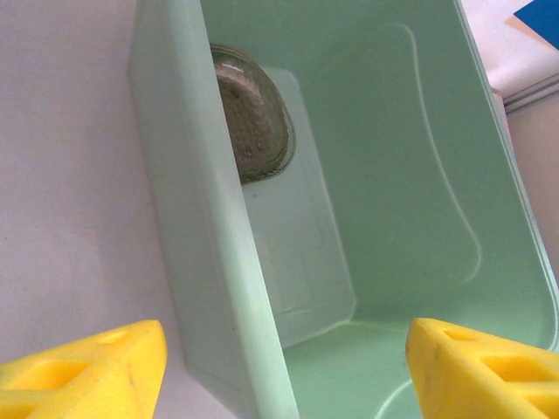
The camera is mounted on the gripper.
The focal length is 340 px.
Quick one: depth of pixel (350, 188), in cm?
38.5 cm
how far away is pixel (350, 188) from pixel (529, 357)
Measure in cm.
32.1 cm
Pixel (188, 214) and pixel (383, 124): distance, in cm?
23.0 cm
